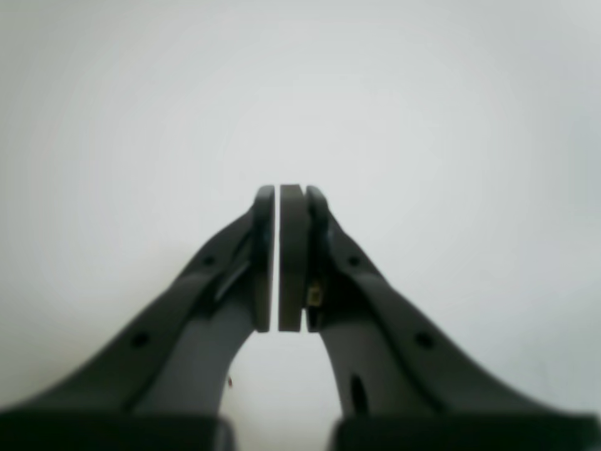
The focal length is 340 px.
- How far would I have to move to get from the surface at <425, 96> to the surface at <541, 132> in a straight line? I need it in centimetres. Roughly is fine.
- Roughly 8 centimetres.
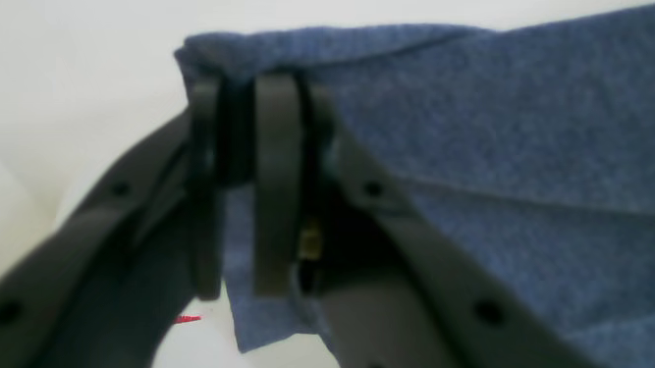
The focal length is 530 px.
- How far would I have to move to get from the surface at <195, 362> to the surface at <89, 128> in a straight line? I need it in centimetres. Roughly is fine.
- Roughly 39 centimetres.
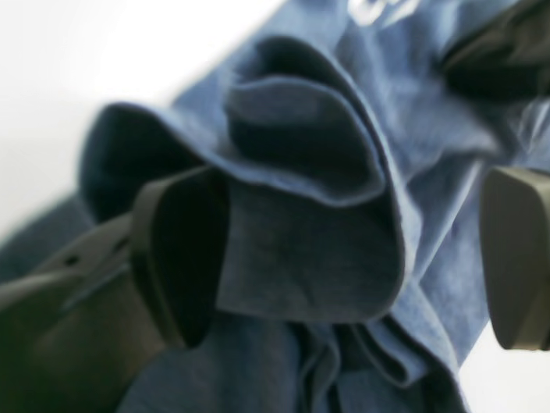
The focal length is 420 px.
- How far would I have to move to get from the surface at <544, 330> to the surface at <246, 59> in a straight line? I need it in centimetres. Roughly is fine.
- Roughly 17 centimetres.
